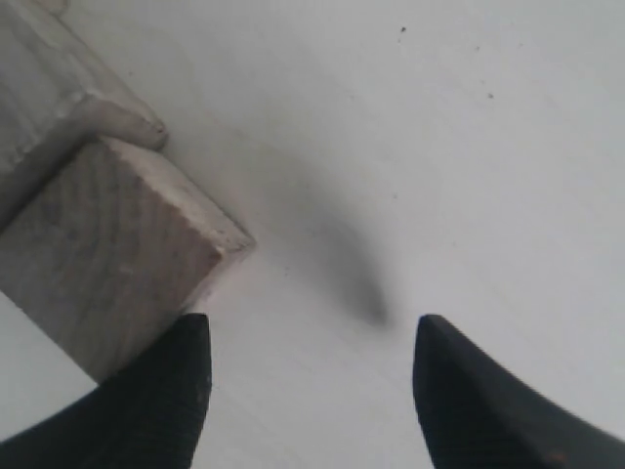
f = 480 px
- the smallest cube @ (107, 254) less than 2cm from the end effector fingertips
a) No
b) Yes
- a) No
